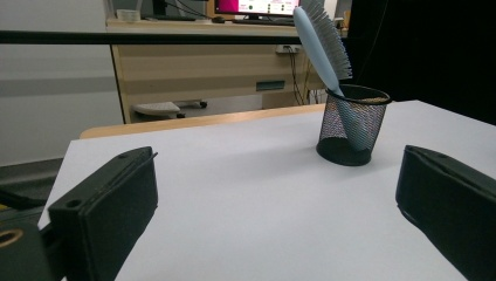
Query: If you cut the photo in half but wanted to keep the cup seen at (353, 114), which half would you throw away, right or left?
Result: left
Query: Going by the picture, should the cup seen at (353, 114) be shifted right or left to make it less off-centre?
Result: left
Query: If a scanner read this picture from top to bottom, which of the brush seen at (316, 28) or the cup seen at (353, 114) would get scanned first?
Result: the brush
